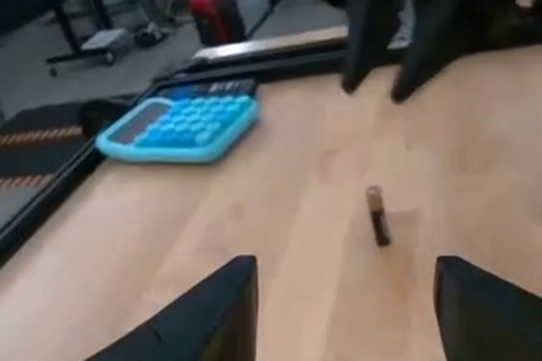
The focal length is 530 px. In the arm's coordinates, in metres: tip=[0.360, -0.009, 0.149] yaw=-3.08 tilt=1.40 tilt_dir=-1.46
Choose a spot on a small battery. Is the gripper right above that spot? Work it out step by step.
Small battery: at (376, 205)
Where the gripper would land: below the image
Offset right in the image ≈ 0.004 m
Offset up in the image ≈ 0.208 m
Image right, in the arm's axes = (cos(yaw), sin(yaw)) = (cos(-3.08), sin(-3.08)) = (-0.998, -0.062)
Image up, in the arm's axes = (-sin(yaw), cos(yaw)) = (0.062, -0.998)
Move = offset right × image right + offset up × image up = 0.004 × (-0.998, -0.062) + 0.208 × (0.062, -0.998) = (0.009, -0.208) m
Target = tip + move = (0.360, -0.009) + (0.009, -0.208) = (0.369, -0.217) m
Length of the move = √(0.009² + (-0.208)²) = 0.208 m
Lined up (within 0.02 m)? 0.208 ≥ 0.02, so no
